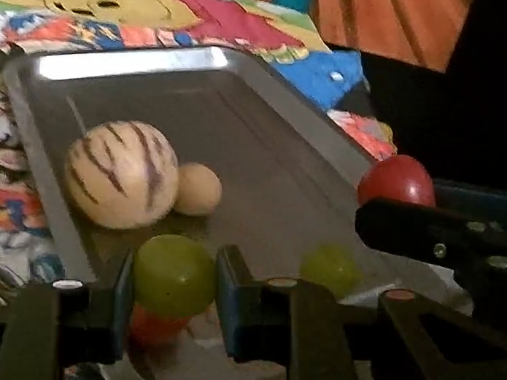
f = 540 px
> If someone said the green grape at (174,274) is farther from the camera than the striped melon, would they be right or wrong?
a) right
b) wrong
b)
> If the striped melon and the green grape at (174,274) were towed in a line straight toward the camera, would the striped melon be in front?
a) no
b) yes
a)
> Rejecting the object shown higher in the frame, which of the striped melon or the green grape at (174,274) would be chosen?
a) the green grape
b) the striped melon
a)
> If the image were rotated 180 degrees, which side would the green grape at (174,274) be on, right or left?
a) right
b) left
a)
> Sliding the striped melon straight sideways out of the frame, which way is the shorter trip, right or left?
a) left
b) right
a)
